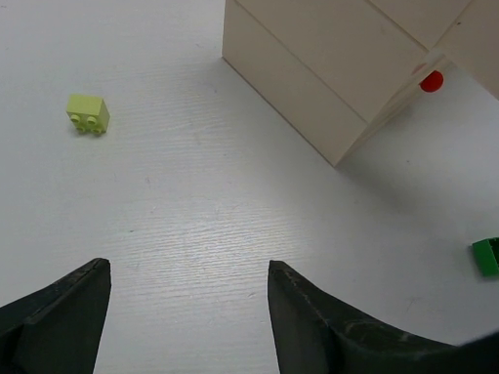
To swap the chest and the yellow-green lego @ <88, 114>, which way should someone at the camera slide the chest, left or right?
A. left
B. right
A.
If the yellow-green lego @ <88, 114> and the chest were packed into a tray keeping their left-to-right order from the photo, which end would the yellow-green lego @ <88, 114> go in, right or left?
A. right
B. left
B.
